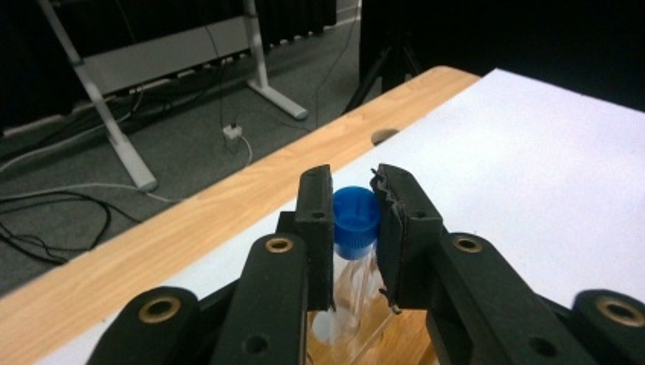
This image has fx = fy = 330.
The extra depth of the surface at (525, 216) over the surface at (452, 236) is 23cm.
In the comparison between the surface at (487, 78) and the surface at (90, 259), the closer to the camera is the surface at (90, 259).
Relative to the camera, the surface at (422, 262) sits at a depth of 8cm.
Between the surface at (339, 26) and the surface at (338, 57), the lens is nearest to the surface at (338, 57).
